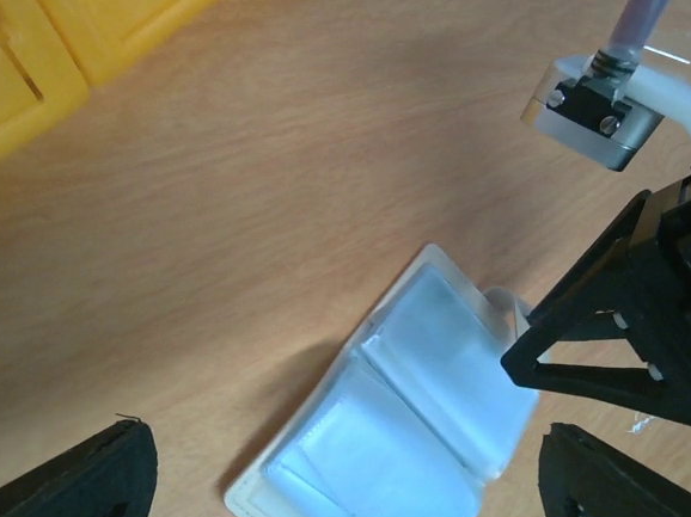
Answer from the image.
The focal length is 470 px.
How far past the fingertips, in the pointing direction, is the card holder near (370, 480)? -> Roughly 2.8 inches ahead of the tips.
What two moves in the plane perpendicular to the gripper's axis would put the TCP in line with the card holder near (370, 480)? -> The gripper should go 0.4 inches right and 3.6 inches down.
